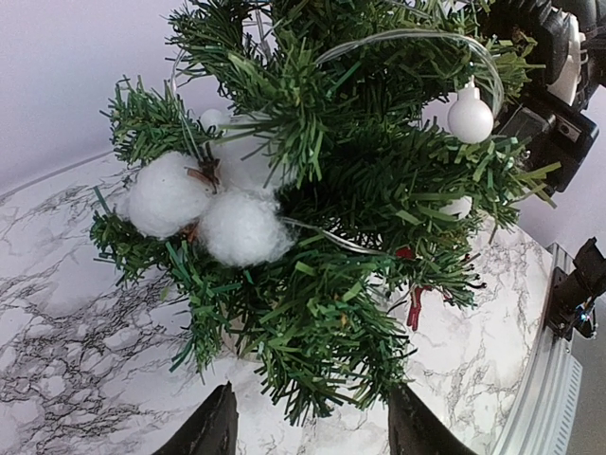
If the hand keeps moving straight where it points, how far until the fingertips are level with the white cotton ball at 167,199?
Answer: approx. 3.0 cm
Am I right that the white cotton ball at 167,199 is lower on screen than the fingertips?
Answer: no
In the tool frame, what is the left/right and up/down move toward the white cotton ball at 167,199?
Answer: 4.7 cm to the left and 5.7 cm up
